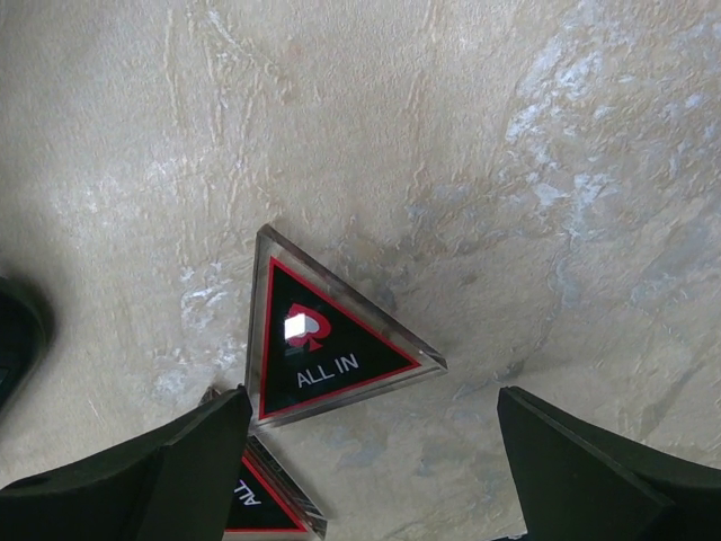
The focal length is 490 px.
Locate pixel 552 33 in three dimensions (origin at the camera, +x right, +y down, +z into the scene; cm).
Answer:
(5.0, -6.2, 12.6)

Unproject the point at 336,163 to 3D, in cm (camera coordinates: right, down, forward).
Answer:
(-0.7, -3.0, 13.9)

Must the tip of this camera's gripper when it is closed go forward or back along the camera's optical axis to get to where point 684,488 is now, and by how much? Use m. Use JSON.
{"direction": "back", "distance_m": 0.087}

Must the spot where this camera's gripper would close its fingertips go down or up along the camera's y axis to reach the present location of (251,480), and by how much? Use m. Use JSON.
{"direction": "down", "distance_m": 0.035}

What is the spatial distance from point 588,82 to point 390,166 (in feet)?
0.190

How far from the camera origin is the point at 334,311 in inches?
5.78

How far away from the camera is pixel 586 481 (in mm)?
85

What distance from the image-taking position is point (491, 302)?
151 millimetres

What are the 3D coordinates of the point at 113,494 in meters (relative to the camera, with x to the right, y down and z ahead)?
(-0.035, 0.032, 0.071)

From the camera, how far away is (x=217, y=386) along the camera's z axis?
0.165m

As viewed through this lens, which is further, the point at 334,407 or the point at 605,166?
the point at 334,407

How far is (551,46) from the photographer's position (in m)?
0.127

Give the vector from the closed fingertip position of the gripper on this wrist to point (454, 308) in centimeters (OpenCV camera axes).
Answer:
(2.6, -2.6, 0.7)

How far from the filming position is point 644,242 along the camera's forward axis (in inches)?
5.64

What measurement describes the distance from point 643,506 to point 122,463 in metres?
0.082

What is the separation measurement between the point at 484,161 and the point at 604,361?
3.08 inches

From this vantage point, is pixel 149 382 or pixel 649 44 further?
pixel 149 382

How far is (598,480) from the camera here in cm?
8.0

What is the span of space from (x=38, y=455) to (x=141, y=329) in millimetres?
68

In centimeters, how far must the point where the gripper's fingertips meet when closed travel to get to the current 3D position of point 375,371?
0.9

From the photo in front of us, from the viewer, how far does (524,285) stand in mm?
149

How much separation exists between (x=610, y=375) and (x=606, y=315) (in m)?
0.023

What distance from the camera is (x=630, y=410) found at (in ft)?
0.535

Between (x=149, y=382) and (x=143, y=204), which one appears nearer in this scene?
(x=143, y=204)

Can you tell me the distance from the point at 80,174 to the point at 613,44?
0.151 metres
